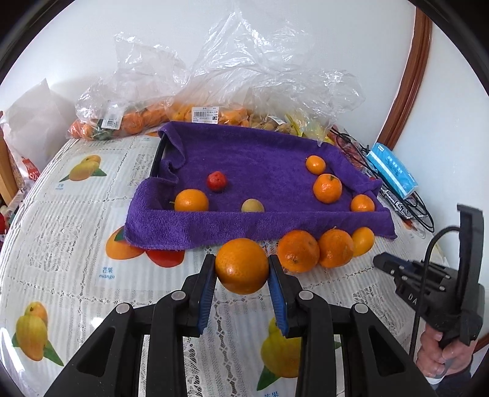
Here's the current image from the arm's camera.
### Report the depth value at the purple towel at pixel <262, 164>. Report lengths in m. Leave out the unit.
0.290

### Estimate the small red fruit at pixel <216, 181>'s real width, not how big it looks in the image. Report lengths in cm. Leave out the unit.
2.3

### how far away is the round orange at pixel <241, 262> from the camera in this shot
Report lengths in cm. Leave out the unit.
9.6

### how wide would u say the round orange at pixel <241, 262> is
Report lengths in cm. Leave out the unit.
2.9

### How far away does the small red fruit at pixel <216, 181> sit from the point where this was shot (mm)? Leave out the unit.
209

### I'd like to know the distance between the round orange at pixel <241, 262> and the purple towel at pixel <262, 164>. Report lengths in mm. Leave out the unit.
221

